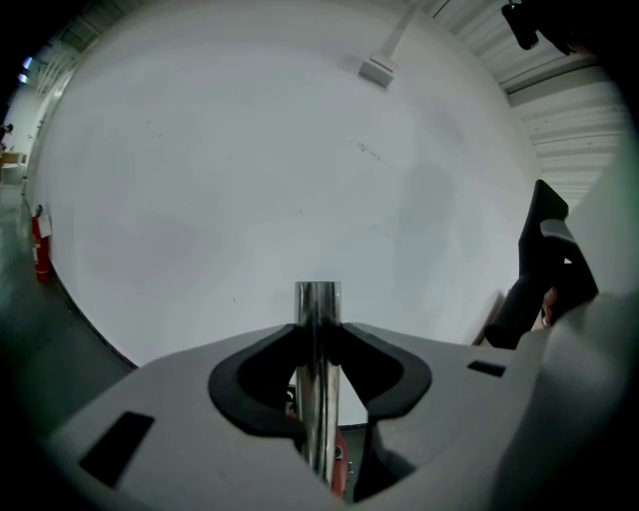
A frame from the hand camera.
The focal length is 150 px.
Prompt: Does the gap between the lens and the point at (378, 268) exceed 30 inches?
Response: no

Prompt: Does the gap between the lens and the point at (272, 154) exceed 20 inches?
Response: no

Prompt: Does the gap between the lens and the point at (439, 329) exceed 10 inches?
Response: yes

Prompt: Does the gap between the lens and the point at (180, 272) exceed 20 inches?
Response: no

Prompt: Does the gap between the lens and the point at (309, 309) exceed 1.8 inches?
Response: yes

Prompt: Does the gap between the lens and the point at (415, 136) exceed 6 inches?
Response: yes

